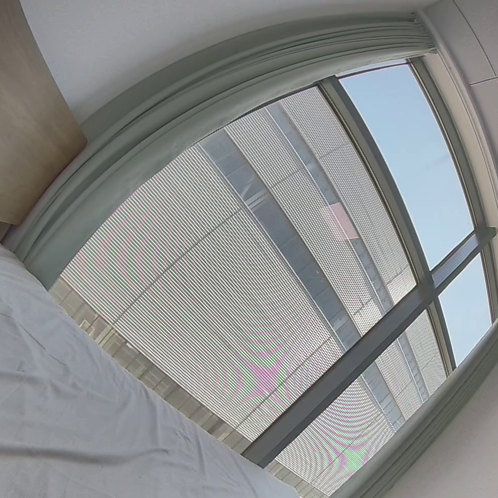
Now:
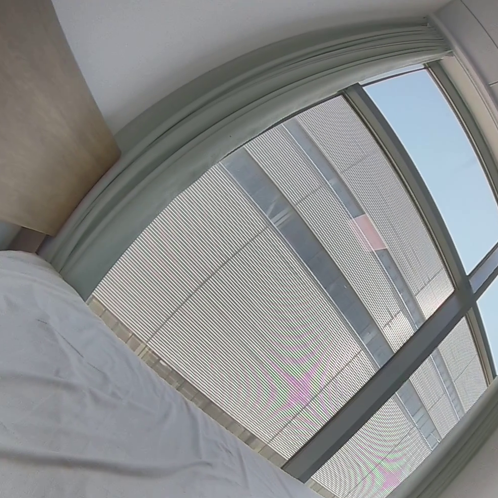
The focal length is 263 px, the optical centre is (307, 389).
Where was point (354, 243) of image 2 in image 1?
[328, 229]
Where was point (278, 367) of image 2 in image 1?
[243, 352]
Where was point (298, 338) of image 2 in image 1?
[264, 323]
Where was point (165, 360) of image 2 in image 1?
[132, 343]
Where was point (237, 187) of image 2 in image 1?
[207, 170]
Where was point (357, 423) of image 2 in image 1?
[320, 408]
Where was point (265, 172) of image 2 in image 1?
[237, 155]
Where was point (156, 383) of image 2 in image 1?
[120, 367]
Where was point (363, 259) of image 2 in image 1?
[335, 246]
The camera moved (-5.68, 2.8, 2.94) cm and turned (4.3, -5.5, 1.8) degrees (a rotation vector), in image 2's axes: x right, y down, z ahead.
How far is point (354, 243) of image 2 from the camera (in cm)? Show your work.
Match in image 1: (328, 229)
Lens distortion: too large to triangulate
Estimated depth: about 125.1 cm
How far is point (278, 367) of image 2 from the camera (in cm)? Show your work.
Match in image 1: (243, 352)
Lens distortion: small
Without the rotation = (243, 352) rotated by (-4.3, 5.5, -1.8) degrees = (269, 374)
Disparity in x = 269 - 278 = -9 px, too small to triangulate
Estimated depth: about 130.7 cm
